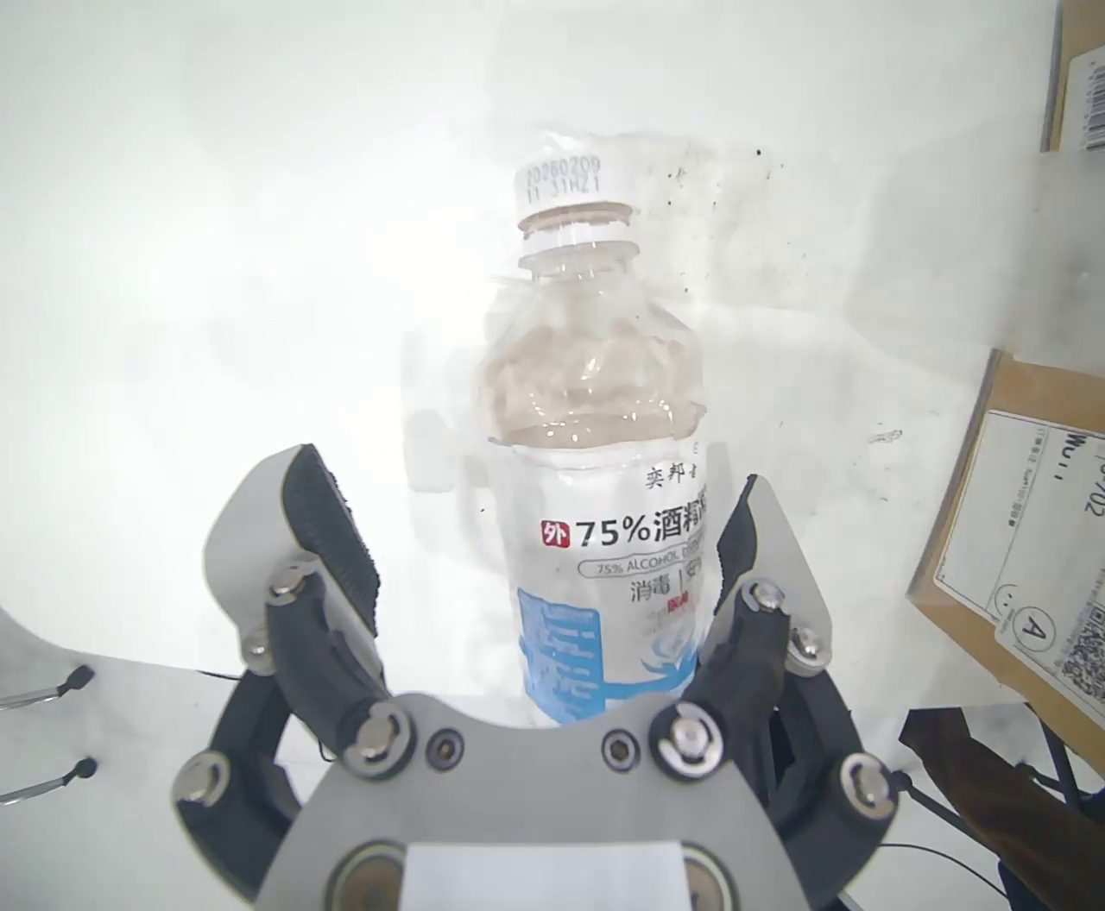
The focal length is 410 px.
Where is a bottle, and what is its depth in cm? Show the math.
Location: (592, 397)
Edge pixels: (491, 448), (703, 416)
Size in the image = √((703 − 491)² + (448 − 416)²) = 214 px
Real size ≈ 5.4 cm
Depth = focal length × real size / size in the image = 410 × 5.4 / 214 = 10.3 cm
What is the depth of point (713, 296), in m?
0.14
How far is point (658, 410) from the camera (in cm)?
9.7
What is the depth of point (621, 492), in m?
0.10
